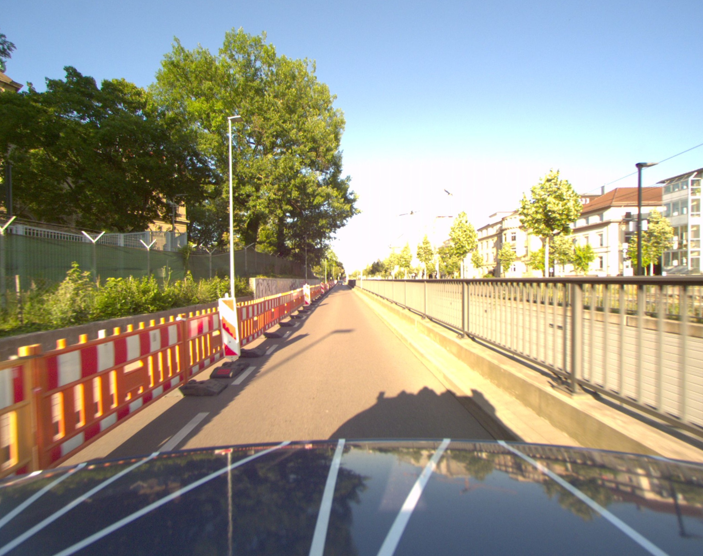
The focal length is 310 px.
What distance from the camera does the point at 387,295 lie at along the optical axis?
14336 millimetres

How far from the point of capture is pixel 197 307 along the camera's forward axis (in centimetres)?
1104

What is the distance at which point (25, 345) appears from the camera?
4.80 metres

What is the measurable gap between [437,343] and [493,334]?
1.95 m

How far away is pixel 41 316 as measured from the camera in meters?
6.02

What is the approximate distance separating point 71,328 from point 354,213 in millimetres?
32289

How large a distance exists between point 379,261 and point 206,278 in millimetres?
58775

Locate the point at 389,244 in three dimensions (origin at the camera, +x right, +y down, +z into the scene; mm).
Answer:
(6679, -6065, 56713)

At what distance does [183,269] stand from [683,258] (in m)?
54.4

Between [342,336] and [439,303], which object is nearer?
[439,303]

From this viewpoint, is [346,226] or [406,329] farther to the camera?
[346,226]

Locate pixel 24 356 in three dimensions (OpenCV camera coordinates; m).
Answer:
(-5.19, 1.24, 4.72)

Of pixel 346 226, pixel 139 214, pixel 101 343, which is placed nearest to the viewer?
pixel 101 343

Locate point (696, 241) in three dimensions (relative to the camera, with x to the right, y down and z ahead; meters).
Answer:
(40.41, -4.20, 37.80)

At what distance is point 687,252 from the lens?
3735 cm

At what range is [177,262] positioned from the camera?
44.8 feet

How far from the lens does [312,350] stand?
7.47 metres

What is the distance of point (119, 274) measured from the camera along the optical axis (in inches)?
406

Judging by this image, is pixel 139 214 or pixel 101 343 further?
pixel 139 214

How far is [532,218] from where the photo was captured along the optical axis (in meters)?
13.3

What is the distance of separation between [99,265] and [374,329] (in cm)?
897

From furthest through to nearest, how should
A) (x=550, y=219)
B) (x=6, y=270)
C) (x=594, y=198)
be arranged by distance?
(x=594, y=198) → (x=550, y=219) → (x=6, y=270)

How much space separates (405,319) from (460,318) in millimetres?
4087
